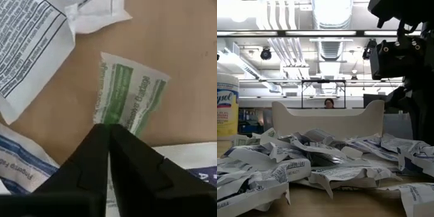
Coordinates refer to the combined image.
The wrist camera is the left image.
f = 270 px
Any idea how far the surface at [59, 54] is from the green-printed packet at [131, 94]?
Options: 153 mm | 75 mm | 37 mm
37 mm
The surface at [174, 14] vs the surface at [71, 43]: how much deeper into the scene is the first?
Options: 122 mm | 37 mm | 67 mm | 20 mm
20 mm
Depth to the green-printed packet at [131, 94], please.
Options: 158 mm | 109 mm | 230 mm | 333 mm
109 mm
If I'm looking through this camera, how far away is the surface at [162, 58]?
Options: 106 mm | 31 mm | 58 mm
106 mm
I need to know if the surface at [55, 43] is closer than 200 mm to the camera.
Options: Yes | No
Yes
How far apart are the surface at [174, 14] and the surface at [59, 157] in real space, point to point?
Options: 129 mm | 72 mm | 23 mm | 40 mm
72 mm
